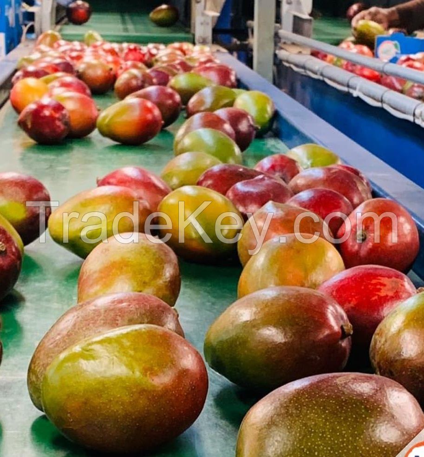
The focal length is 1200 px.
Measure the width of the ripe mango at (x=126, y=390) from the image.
9.1 cm
